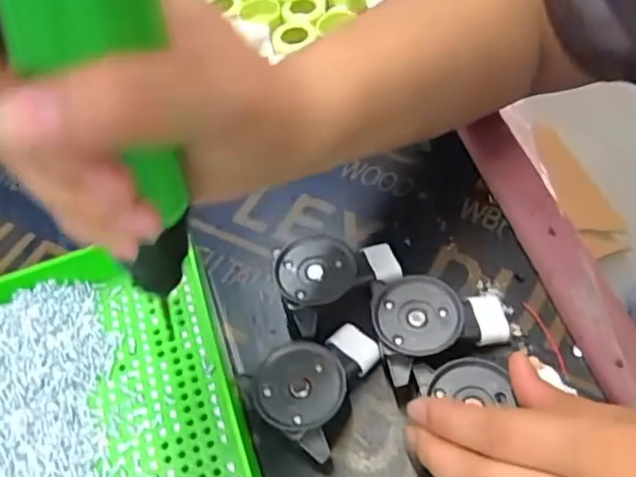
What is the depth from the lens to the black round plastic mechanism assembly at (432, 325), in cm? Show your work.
Edges: (379, 344), (499, 299)
Real span across the line of sight ≈ 6.5 cm
Apparent span = √((499 − 379)² + (344 − 299)²) = 128 px
Focal length ≈ 590 px
Distance = focal length × real span / apparent span = 590 × 6.5 / 128 = 30.0 cm
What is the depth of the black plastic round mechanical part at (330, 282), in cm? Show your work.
Edges: (274, 274), (403, 274)
Real span across the line of sight ≈ 7.0 cm
Apparent span = 403 − 274 = 129 px
Distance = focal length × real span / apparent span = 590 × 7.0 / 129 = 32.0 cm
